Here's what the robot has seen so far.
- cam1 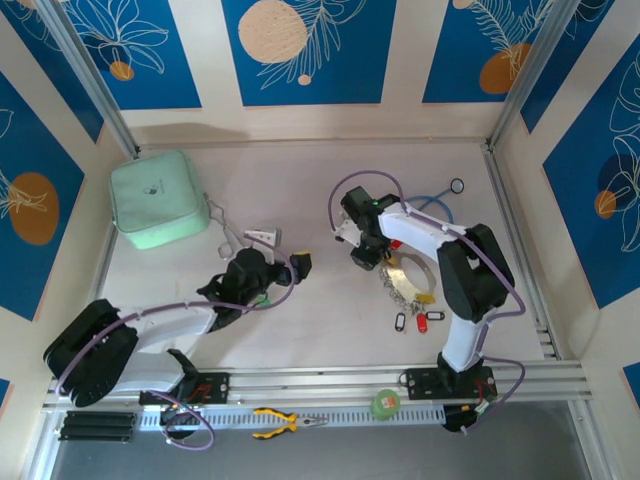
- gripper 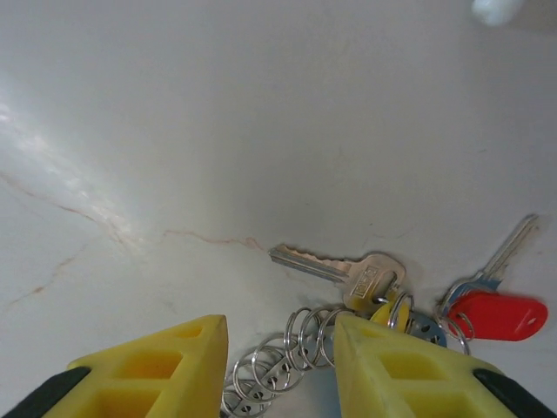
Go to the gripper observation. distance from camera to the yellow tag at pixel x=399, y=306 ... 12.8 centimetres.
